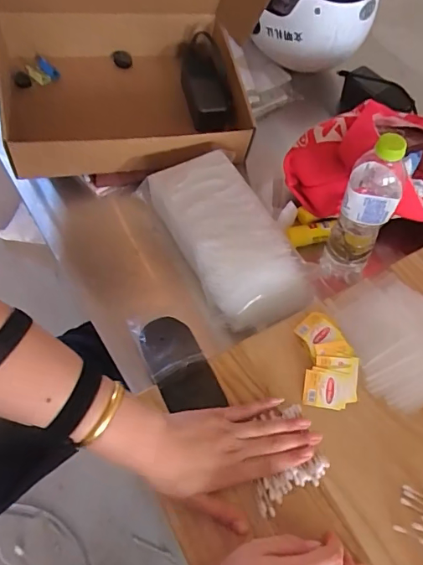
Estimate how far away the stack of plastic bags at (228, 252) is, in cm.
64.0
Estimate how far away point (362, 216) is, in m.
0.568
